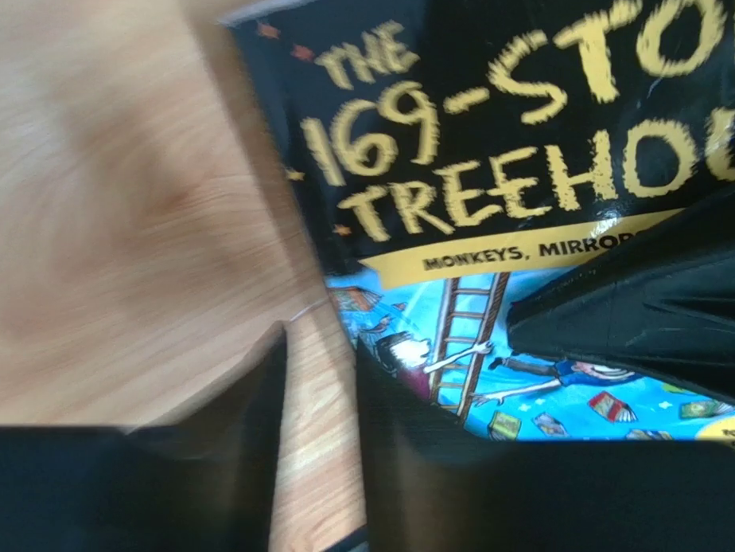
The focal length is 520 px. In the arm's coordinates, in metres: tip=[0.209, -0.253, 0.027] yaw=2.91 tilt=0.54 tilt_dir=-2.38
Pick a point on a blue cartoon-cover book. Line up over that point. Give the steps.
Blue cartoon-cover book: at (586, 150)
Spot straight below the gripper: (301, 304)
Offset right in the image ≈ 0.045 m
Offset up in the image ≈ 0.058 m
Image right, in the arm's axes = (cos(yaw), sin(yaw)) = (cos(2.91), sin(2.91)) = (-0.973, 0.230)
Image up, in the arm's axes = (-sin(yaw), cos(yaw)) = (-0.230, -0.973)
Move = offset right × image right + offset up × image up = 0.045 × (-0.973, 0.230) + 0.058 × (-0.230, -0.973) = (-0.057, -0.046) m
Target = tip + move = (0.209, -0.253) + (-0.057, -0.046) = (0.152, -0.299) m
Length of the move = √((-0.057)² + (-0.046)²) = 0.073 m
Lined up before moving (within 0.02 m)? 0.073 ≥ 0.02, so no
